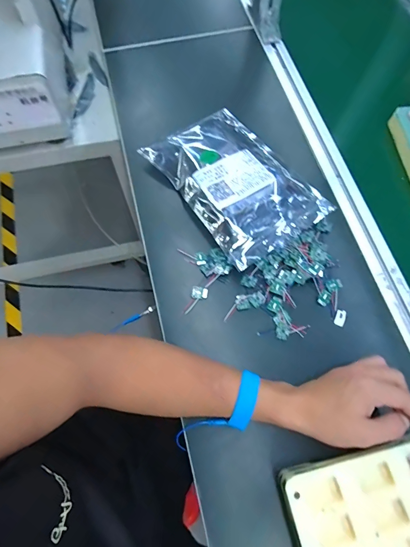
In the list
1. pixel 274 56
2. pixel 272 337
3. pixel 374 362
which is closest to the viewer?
pixel 374 362

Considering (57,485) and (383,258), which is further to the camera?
(383,258)

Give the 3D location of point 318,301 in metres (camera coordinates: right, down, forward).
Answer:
(0.151, 0.038, 0.447)

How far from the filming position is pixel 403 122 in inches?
21.79

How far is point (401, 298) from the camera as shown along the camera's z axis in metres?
0.452

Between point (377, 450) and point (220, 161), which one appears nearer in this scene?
point (377, 450)

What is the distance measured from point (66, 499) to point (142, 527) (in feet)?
0.772

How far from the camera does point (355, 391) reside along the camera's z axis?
13.49 inches

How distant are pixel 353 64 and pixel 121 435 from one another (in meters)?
1.070

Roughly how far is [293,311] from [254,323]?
5.4cm

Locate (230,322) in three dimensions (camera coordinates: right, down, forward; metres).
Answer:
(0.033, 0.065, 0.440)

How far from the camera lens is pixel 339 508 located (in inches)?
12.72

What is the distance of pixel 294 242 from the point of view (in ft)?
1.523

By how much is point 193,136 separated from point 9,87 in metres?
0.295

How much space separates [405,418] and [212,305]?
0.808 ft

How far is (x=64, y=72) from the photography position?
2.301ft

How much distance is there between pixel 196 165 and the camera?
0.486 metres

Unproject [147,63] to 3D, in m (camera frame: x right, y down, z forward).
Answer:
(-0.111, -0.404, 0.644)

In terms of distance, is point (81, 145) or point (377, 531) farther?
point (81, 145)

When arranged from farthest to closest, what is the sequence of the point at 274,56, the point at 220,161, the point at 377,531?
the point at 274,56, the point at 220,161, the point at 377,531

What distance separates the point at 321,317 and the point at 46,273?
3.286ft

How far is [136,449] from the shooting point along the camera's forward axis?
46.9 centimetres

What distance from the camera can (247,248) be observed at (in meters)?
0.442
